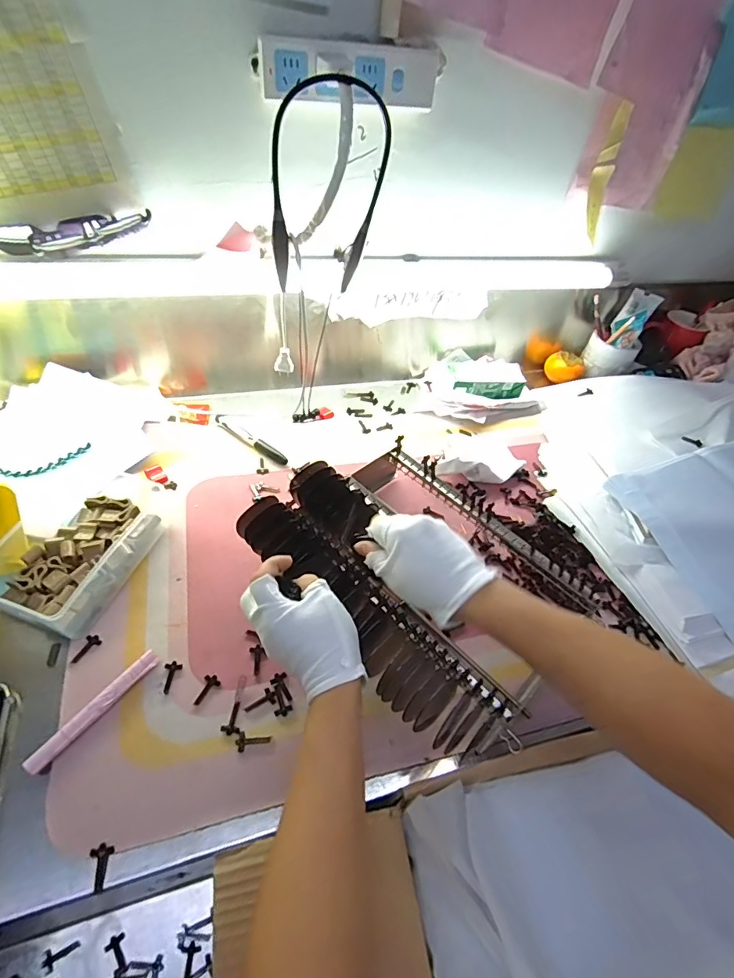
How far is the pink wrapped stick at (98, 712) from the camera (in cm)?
42.5
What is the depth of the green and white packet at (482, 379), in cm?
82.6
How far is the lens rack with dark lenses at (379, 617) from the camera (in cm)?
45.2
